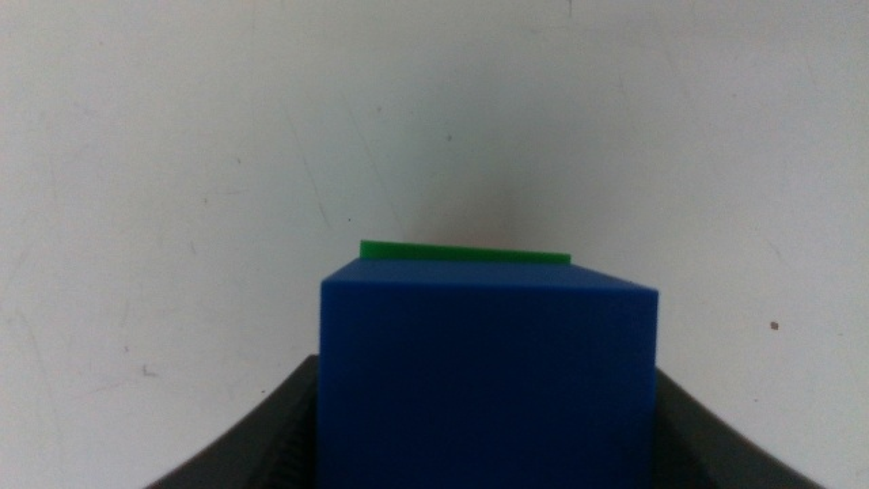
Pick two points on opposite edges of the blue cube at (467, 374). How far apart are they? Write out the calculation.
Physical span ≈ 5.5 cm
Edge pixels: (319, 374), (653, 374)
Span in pixels = 653 − 319 = 334 px
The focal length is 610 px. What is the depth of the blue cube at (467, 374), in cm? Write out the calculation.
Depth = focal length × physical span / span in pixels = 610 × 5.5 / 334 = 10.0 cm
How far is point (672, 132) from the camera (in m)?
0.253
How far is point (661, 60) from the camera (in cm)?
25.5
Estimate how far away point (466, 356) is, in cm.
10.0
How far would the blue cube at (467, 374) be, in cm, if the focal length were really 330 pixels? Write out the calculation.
Depth = focal length × physical span / span in pixels = 330 × 5.5 / 334 = 5.4 cm
